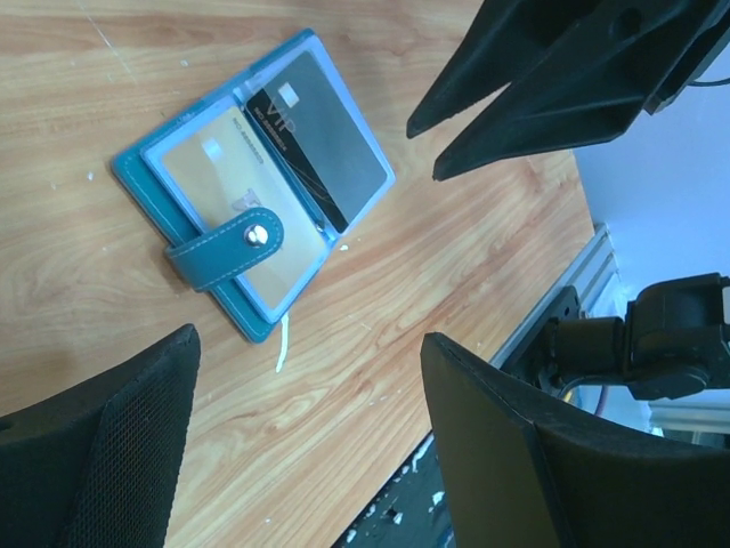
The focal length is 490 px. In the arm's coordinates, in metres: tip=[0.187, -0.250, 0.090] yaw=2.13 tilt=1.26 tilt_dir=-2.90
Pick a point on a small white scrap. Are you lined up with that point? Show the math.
Small white scrap: pixel (284, 344)
Going straight down, the gripper lands at: (176, 356)
Gap right in the image ≈ 0.060 m
Gap up in the image ≈ 0.012 m
Image right, in the arm's axes = (cos(yaw), sin(yaw)) = (cos(2.13), sin(2.13)) = (-0.531, 0.848)
Image up, in the arm's axes = (-sin(yaw), cos(yaw)) = (-0.848, -0.531)
Move = gap right × image right + gap up × image up = 0.060 × (-0.531, 0.848) + 0.012 × (-0.848, -0.531) = (-0.042, 0.045) m
Goal = tip + move = (0.187, -0.250) + (-0.042, 0.045) = (0.145, -0.205) m
Distance to move = √((-0.042)² + 0.045²) = 0.062 m
Lined up (within 0.02 m)? 0.062 ≥ 0.02, so no
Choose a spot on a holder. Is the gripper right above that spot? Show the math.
Holder: pixel (135, 171)
Going straight down, the gripper lands at: (176, 356)
Gap right in the image ≈ -0.031 m
Gap up in the image ≈ 0.071 m
Image right, in the arm's axes = (cos(yaw), sin(yaw)) = (cos(2.13), sin(2.13)) = (-0.531, 0.848)
Image up, in the arm's axes = (-sin(yaw), cos(yaw)) = (-0.848, -0.531)
Move = gap right × image right + gap up × image up = -0.031 × (-0.531, 0.848) + 0.071 × (-0.848, -0.531) = (-0.044, -0.064) m
Goal = tip + move = (0.187, -0.250) + (-0.044, -0.064) = (0.143, -0.314) m
Distance to move = √((-0.044)² + (-0.064)²) = 0.078 m
Lined up (within 0.02 m)? 0.078 ≥ 0.02, so no
